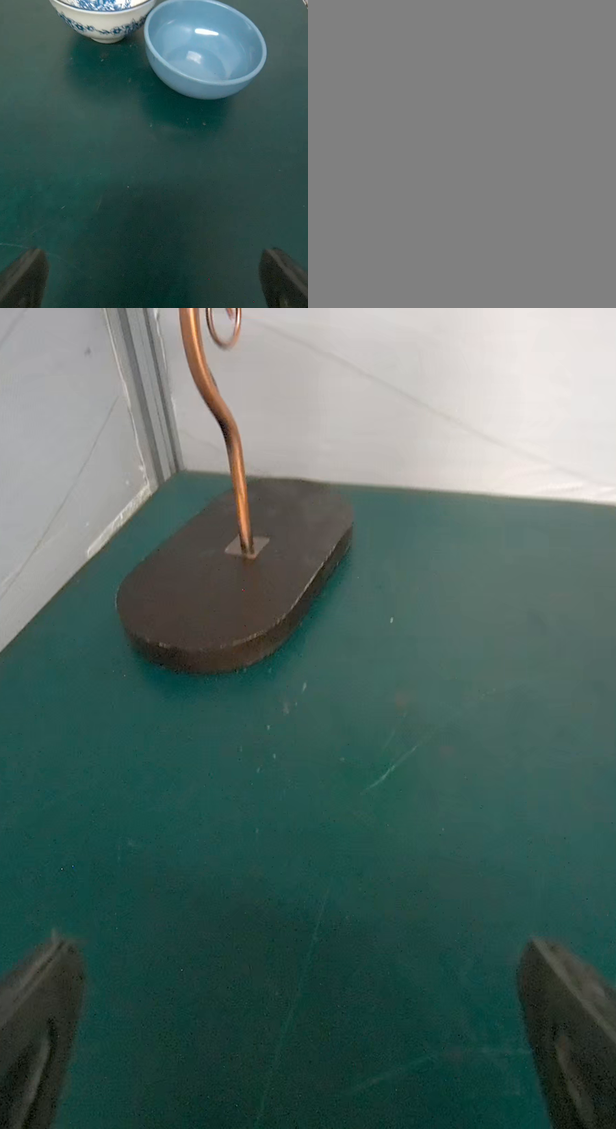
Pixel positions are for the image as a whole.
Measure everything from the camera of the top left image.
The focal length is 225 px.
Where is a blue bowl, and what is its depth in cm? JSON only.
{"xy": [204, 46], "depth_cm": 26.5}
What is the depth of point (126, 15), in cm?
21.5
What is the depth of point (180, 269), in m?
0.158
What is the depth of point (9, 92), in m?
0.212
